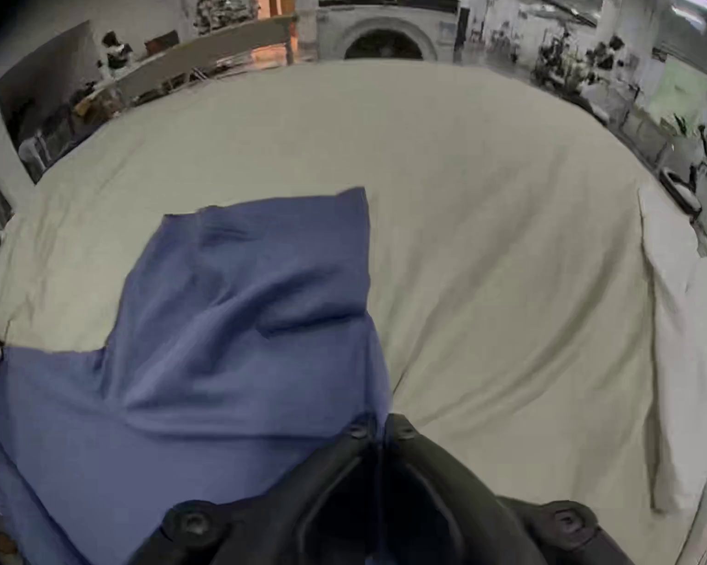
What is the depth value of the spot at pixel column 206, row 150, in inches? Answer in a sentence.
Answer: The depth is 10.0 inches.
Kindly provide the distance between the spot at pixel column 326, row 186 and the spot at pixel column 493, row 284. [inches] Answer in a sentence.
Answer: My estimate is 5.9 inches.
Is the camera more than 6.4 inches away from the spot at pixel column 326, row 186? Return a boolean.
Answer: true
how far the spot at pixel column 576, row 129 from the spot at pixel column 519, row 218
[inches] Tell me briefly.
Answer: Close to 16.9 inches.
